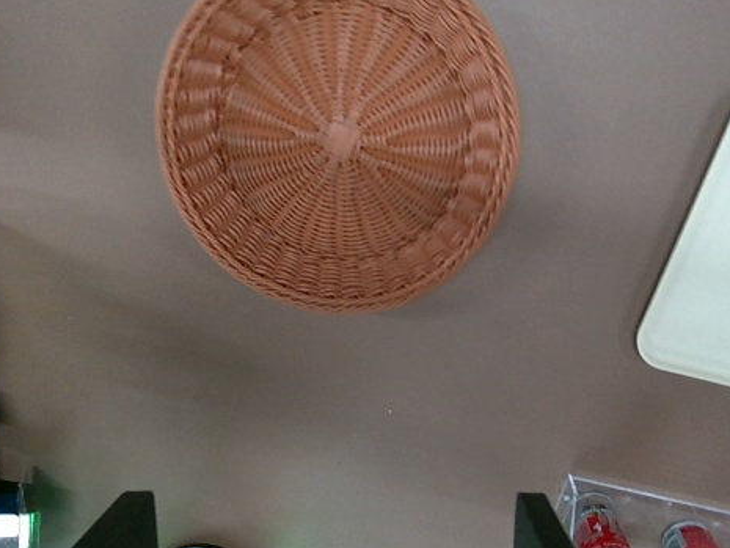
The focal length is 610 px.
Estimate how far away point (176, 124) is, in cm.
50.1
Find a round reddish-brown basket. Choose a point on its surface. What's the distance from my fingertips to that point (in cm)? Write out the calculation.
Where the fingertips would meet: at (340, 501), depth ~ 16.3 cm
Round reddish-brown basket: at (341, 126), depth ~ 52.4 cm
Forward = object depth - fingertip depth = 52.4 - 16.3 = 36.1 cm
Right of the fingertips ~ -2.6 cm
Down from the fingertips ~ -20.7 cm
Distance = sqrt(forward**2 + right**2 + down**2) = sqrt(36.1**2 + (-2.6)**2 + (-20.7)**2) = 41.7 cm
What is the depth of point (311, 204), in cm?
55.0
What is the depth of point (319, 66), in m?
0.510
